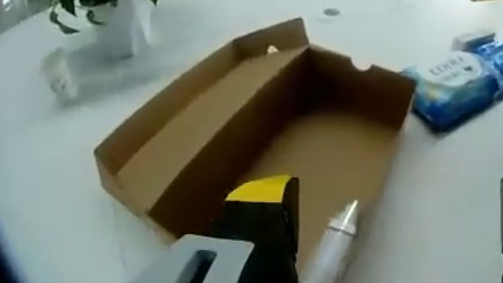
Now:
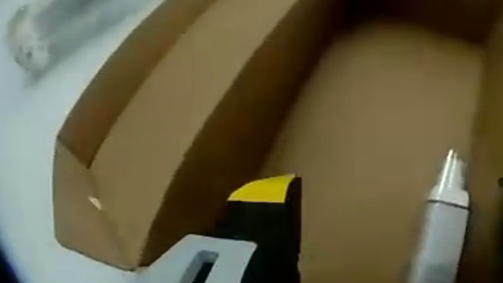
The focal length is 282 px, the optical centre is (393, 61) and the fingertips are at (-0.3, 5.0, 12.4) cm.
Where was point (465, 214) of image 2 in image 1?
[350, 240]
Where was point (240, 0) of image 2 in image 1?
[226, 86]
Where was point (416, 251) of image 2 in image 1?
[317, 260]
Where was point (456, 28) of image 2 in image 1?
[376, 114]
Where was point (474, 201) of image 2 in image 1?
[358, 234]
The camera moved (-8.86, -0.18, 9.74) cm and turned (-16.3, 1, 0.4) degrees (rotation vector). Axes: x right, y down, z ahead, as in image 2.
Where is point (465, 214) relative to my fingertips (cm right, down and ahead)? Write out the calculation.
In image 1: (350, 240)
Lens distortion: too large to triangulate
Depth ≈ 15.4 cm
Right of the camera ≈ 4.5 cm
Down from the camera ≈ 9.7 cm
Offset = (right, down, depth) - fingertips = (4.5, 9.7, 15.4) - (-0.3, 5.0, 12.4) = (4.8, 4.7, 3.0) cm
If I closed now, would that point be between the fingertips? no
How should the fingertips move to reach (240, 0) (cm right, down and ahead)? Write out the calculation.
In image 1: (226, 86)
Lens distortion: too large to triangulate
Depth ≈ 20.6 cm
Right of the camera ≈ -12.8 cm
Down from the camera ≈ -5.1 cm
Offset = (right, down, depth) - fingertips = (-12.8, -5.1, 20.6) - (-0.3, 5.0, 12.4) = (-12.5, -10.1, 8.2) cm
If I closed now, would that point be between the fingertips? no
